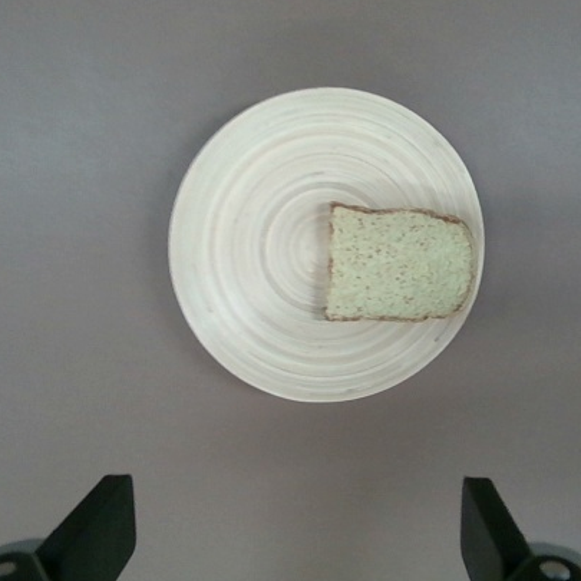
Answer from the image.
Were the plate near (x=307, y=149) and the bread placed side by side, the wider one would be the plate.
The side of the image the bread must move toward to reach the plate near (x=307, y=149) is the left.
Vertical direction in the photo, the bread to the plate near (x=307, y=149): up.
